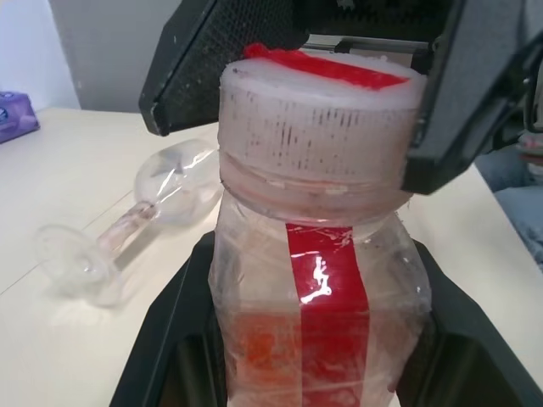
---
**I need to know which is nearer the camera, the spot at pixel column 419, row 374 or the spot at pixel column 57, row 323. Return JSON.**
{"result": "spot at pixel column 419, row 374"}

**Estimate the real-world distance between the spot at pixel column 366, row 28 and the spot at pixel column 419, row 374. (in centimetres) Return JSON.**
{"result_cm": 8.6}

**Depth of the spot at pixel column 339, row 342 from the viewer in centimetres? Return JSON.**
{"result_cm": 5.8}

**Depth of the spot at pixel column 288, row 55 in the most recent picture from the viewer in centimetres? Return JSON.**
{"result_cm": 6.1}

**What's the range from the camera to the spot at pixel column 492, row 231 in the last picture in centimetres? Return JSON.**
{"result_cm": 30.1}

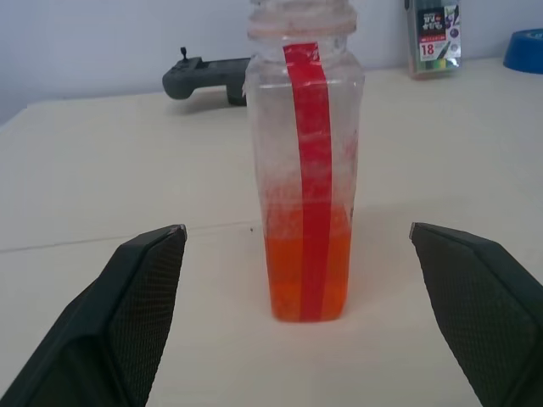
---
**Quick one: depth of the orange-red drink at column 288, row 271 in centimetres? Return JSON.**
{"result_cm": 16.7}

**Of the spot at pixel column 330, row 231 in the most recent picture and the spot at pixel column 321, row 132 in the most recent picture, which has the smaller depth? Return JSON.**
{"result": "spot at pixel column 321, row 132 in the most recent picture"}

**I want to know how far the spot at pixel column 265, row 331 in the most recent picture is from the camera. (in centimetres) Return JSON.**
{"result_cm": 18.2}

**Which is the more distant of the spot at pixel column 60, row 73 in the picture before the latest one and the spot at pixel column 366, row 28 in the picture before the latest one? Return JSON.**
{"result": "spot at pixel column 60, row 73 in the picture before the latest one"}

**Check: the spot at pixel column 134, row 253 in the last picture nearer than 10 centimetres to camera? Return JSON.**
{"result": true}

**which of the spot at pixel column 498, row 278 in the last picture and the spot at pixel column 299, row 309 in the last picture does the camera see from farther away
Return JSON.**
{"result": "spot at pixel column 299, row 309 in the last picture"}

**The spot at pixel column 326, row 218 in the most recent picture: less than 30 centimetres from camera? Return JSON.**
{"result": true}

